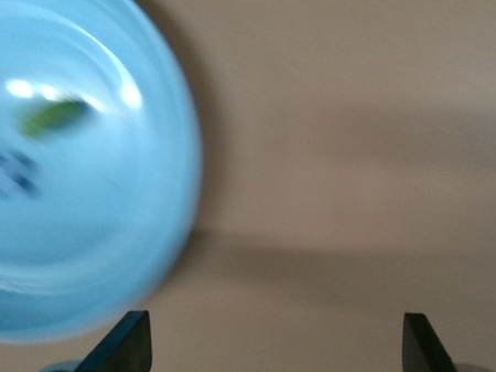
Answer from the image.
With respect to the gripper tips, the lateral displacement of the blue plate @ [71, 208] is 116 mm to the left.
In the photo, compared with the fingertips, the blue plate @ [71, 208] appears higher.
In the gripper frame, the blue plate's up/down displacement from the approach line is 38 mm up.
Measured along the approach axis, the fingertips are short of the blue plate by 69 mm.
